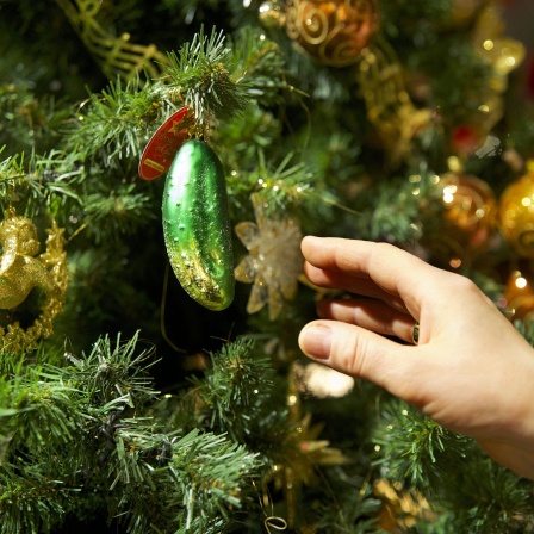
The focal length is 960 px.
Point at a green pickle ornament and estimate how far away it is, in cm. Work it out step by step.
Position in the image: (199, 225)
Opposite edges: (190, 140), (210, 309)
Apparent size = sqrt((210 - 190)^2 + (309 - 140)^2) = 170 px
Physical size: about 9.3 cm
Distance from the camera = focal length * physical size / apparent size = 960 * 9.3 / 170 = 52.5 cm
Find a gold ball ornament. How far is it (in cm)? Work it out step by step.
Position in the image: (469, 210)
Opposite edges: (459, 173), (479, 248)
Apparent size = sqrt((479 - 459)^2 + (248 - 173)^2) = 78 px
Physical size: about 6.0 cm
Distance from the camera = focal length * physical size / apparent size = 960 * 6.0 / 78 = 73.8 cm
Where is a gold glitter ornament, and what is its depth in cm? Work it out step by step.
Position in the image: (269, 260)
Opposite edges: (258, 196), (272, 320)
Apparent size = sqrt((272 - 258)^2 + (320 - 196)^2) = 125 px
Physical size: about 8.1 cm
Distance from the camera = focal length * physical size / apparent size = 960 * 8.1 / 125 = 62.2 cm
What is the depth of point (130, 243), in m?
0.697
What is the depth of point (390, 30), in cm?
76.5
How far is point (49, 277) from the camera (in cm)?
55.3
